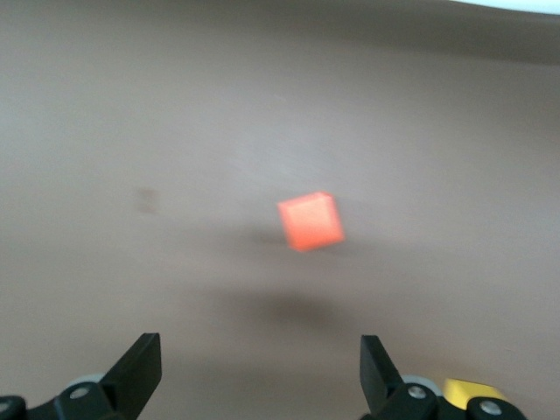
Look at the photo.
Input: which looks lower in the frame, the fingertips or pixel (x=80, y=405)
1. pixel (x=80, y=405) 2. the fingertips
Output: 1
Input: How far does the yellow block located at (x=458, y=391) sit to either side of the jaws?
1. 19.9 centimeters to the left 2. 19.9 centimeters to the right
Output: 2
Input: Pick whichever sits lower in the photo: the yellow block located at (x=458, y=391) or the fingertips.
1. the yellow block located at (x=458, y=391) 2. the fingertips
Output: 1
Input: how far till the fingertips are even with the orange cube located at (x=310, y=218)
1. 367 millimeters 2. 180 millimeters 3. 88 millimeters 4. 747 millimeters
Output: 2
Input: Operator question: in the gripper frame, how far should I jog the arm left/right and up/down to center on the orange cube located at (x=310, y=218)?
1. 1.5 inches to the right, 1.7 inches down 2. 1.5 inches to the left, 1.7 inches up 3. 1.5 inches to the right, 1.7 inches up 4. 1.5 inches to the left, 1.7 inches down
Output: 3
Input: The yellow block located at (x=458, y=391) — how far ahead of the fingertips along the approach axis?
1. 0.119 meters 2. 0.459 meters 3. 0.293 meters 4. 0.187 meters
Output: 4
